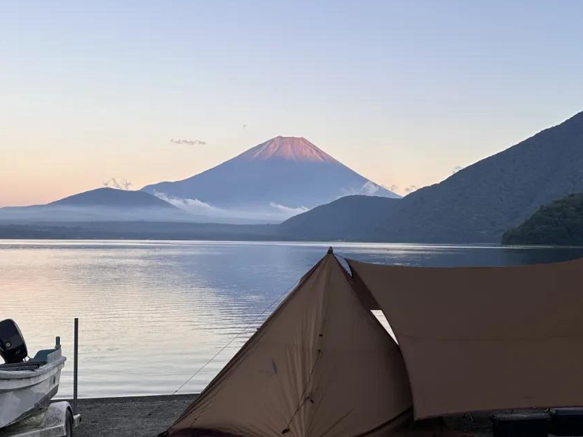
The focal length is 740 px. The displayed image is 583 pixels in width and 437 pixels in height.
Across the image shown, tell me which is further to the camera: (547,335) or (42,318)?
(42,318)

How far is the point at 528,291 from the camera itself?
12.2 metres

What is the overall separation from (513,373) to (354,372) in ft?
8.23

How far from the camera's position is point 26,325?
32.4 m

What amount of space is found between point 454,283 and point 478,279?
42 cm

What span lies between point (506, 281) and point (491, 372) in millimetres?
1694

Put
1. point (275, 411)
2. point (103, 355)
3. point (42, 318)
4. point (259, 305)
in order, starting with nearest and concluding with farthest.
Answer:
point (275, 411) < point (103, 355) < point (42, 318) < point (259, 305)

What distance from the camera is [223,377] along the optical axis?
11.6 meters

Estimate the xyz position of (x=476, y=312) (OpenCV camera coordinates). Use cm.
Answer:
(297, 152, 1184)

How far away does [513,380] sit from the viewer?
1135 centimetres

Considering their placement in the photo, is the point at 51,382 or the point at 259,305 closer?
the point at 51,382

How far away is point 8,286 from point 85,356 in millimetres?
34673

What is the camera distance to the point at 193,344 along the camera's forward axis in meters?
28.1

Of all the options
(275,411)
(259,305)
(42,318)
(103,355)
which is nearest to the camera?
(275,411)

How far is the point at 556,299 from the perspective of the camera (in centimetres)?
1219

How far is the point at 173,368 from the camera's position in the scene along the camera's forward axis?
22.6 meters

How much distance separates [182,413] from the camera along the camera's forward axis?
1189cm

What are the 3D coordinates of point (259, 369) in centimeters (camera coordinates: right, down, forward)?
(-48, 231, 1134)

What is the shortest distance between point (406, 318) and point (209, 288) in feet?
152

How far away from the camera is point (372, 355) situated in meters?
11.4

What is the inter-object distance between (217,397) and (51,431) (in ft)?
9.11

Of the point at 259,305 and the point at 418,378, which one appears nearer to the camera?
the point at 418,378

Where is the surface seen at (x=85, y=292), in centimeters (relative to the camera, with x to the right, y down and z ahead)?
(-1455, 520, 5230)
